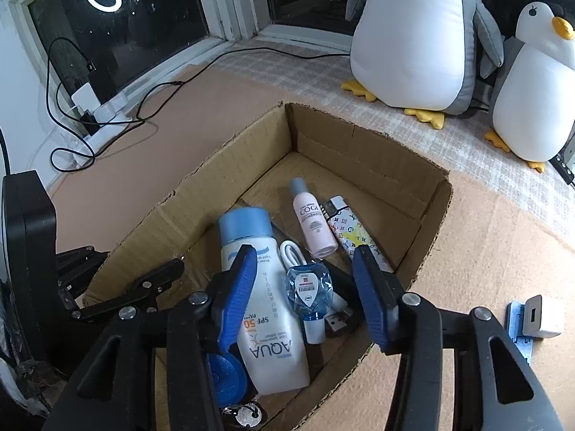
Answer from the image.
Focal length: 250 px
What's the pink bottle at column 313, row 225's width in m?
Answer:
0.020 m
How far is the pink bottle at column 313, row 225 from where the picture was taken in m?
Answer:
0.189 m
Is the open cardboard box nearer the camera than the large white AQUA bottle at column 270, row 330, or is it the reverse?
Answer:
The large white AQUA bottle
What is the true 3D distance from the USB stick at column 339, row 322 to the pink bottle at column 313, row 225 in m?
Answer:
0.076 m
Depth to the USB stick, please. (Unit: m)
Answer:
0.157 m
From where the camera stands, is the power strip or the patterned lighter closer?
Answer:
The patterned lighter
